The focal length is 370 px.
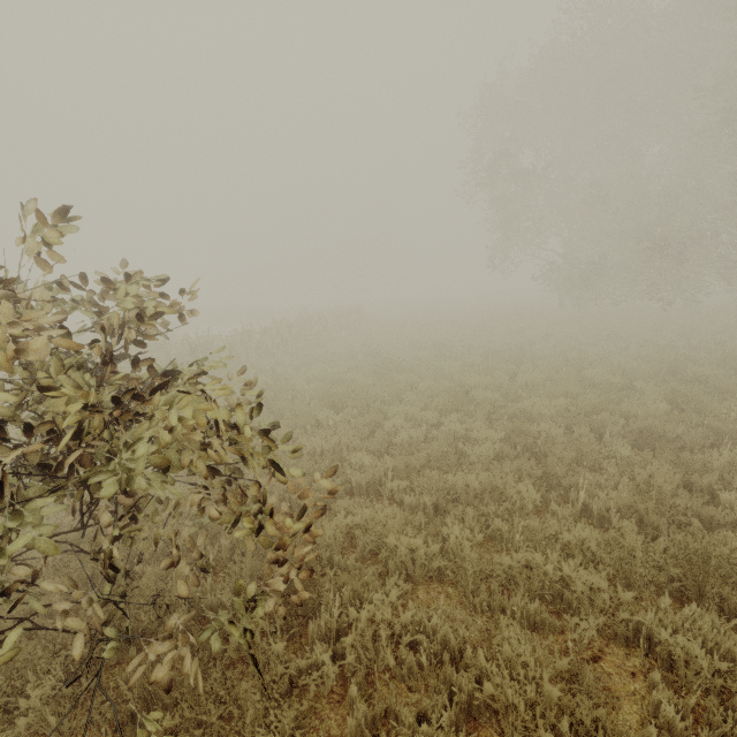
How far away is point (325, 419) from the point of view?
8.50 meters

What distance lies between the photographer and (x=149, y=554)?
15.3 ft

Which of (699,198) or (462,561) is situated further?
(699,198)

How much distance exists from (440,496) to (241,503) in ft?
10.7

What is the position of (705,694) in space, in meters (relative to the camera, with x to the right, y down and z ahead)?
(2.71, 2.63, 2.97)

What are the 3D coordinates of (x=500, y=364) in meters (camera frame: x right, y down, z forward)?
(4.43, -0.14, 12.38)

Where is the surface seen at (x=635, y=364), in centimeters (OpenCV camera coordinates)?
(783, -12, 1082)

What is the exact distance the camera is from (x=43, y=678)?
305 cm

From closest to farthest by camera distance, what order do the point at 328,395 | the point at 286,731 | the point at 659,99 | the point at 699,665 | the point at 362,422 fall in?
the point at 286,731 < the point at 699,665 < the point at 362,422 < the point at 328,395 < the point at 659,99

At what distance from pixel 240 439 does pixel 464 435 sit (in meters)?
5.62

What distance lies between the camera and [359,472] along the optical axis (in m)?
6.07

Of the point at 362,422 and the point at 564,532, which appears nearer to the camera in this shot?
the point at 564,532

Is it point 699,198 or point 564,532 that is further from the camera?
point 699,198

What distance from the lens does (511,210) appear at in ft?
70.8

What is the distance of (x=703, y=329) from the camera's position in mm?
15695

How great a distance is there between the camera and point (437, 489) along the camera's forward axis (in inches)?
217

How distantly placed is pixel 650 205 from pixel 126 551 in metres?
27.8

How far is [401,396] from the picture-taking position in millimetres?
10633

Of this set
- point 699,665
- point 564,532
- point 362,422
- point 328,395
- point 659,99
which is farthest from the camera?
point 659,99
